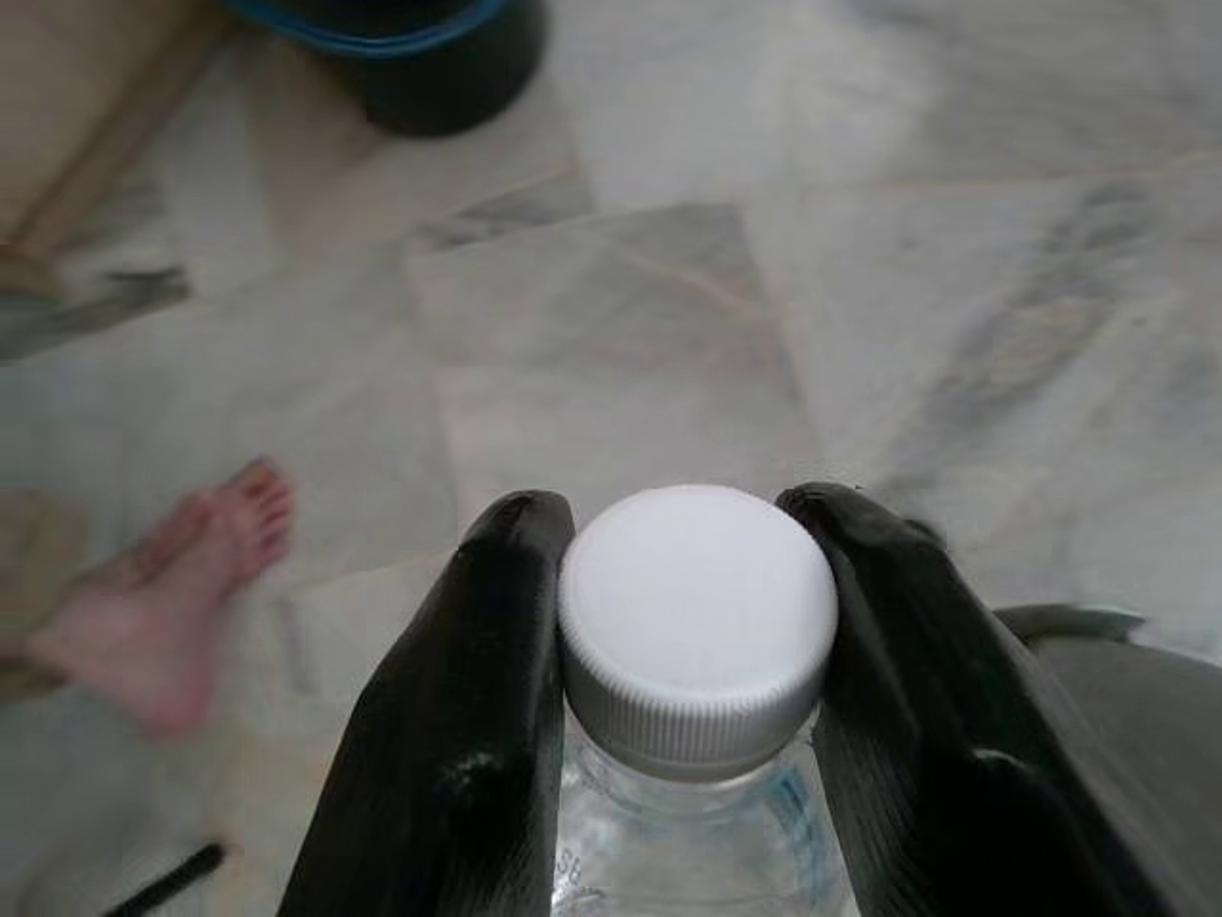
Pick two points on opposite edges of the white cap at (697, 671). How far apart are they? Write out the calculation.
Physical size ≈ 3.1 cm
Endpoints: (697, 486), (697, 780)
Size in pixels = 780 − 486 = 294 px
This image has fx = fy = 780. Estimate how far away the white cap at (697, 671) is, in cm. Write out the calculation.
Distance from the camera = focal length × physical size / size in pixels = 780 × 3.1 / 294 = 8.2 cm
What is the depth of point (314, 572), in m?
0.759
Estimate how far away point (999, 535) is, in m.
0.622
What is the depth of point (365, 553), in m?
0.748
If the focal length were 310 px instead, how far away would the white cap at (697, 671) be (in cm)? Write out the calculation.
Distance from the camera = focal length × physical size / size in pixels = 310 × 3.1 / 294 = 3.3 cm
